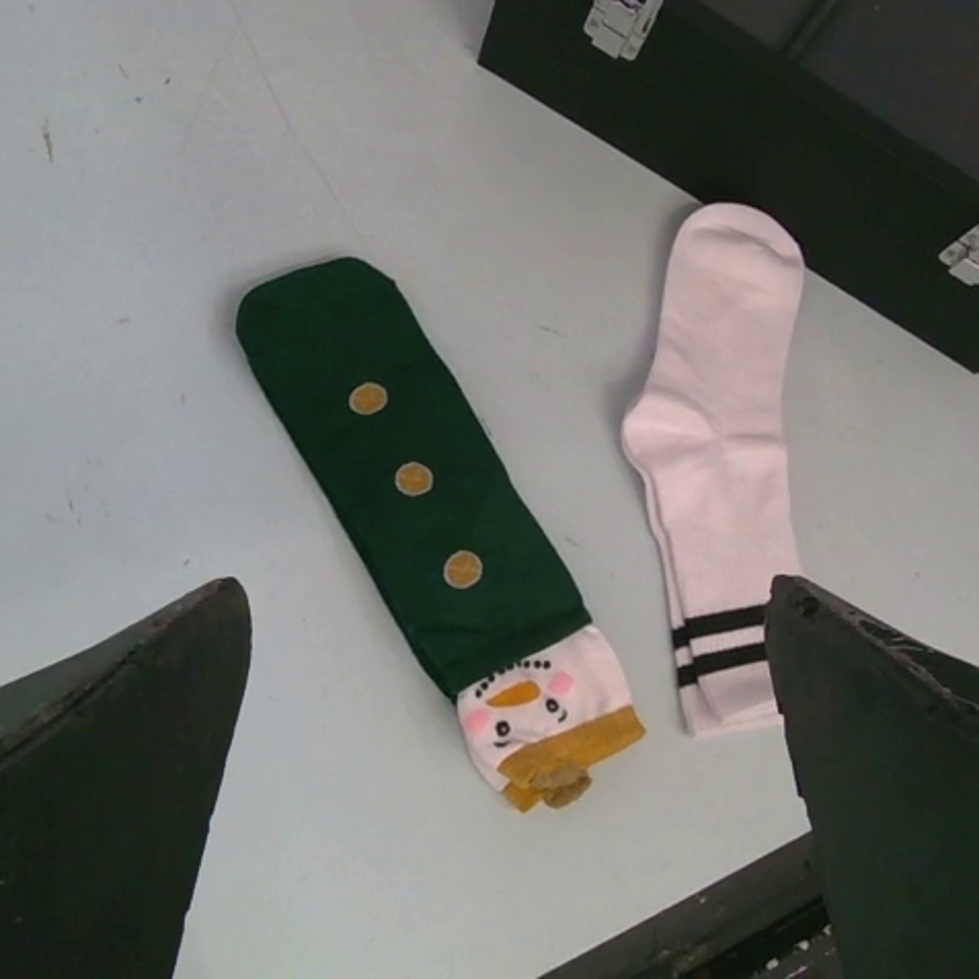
Would a 37 cm advance of the TCP along its approach vector fall short of the white sock at [700, 434]?
=> No.
How far do the fingertips need to slide left or right to match up with the white sock at [700, 434]?
=> Right by 9.8 cm.
